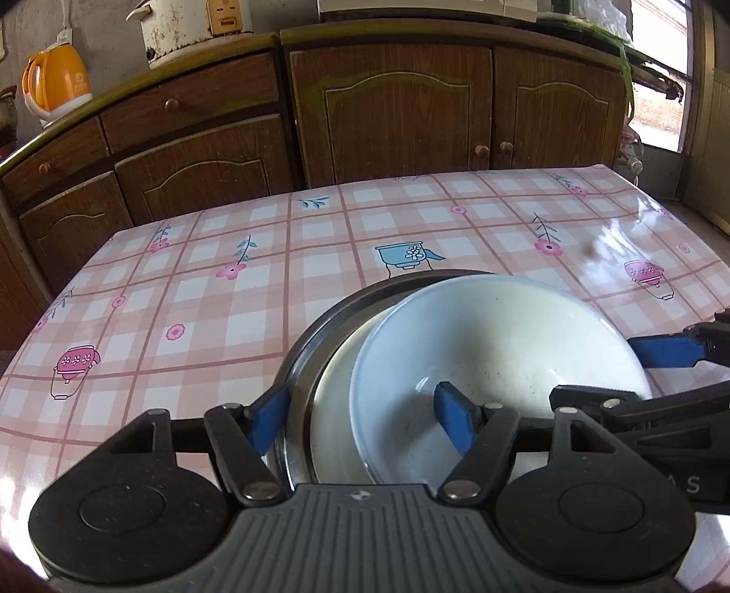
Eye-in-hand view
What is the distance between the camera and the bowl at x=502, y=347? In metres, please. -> 0.157 metres.
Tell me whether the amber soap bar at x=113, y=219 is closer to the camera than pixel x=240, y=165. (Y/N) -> Not in frame.
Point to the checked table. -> x=183, y=283
